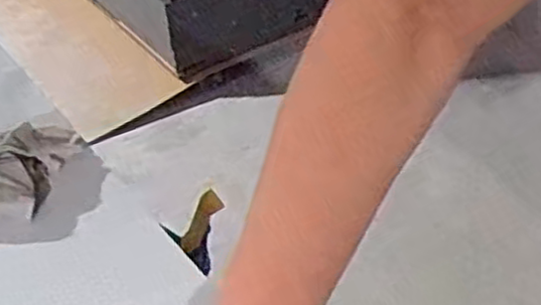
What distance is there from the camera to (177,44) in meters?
2.100

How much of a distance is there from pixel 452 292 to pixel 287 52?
99.4 centimetres

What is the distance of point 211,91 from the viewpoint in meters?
2.148

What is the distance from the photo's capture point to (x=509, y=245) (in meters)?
1.722

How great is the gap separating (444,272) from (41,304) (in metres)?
1.237

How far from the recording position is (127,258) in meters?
0.612

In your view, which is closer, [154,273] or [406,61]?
[406,61]

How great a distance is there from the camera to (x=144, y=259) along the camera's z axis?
615mm

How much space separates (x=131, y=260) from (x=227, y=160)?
1367mm

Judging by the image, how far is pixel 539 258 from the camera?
169.9 cm

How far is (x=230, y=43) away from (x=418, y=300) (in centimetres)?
99.9

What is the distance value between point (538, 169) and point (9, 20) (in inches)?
66.45

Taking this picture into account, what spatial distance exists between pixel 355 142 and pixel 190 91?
173.8cm

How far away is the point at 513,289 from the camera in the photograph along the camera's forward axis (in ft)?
5.364

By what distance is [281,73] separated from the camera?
7.458 feet

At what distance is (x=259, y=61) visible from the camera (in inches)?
89.53

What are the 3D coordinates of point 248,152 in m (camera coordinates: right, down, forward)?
(-0.061, 0.000, 1.998)

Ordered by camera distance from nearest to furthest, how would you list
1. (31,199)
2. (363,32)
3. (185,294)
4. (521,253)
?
(363,32), (185,294), (31,199), (521,253)

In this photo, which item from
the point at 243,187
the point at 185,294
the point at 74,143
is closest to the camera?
the point at 185,294

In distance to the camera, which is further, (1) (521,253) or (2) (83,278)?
(1) (521,253)

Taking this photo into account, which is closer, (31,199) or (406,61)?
(406,61)

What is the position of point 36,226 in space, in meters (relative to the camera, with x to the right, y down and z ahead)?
(-0.221, 0.069, 0.670)

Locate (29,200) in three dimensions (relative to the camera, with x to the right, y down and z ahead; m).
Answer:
(-0.219, 0.043, 0.643)
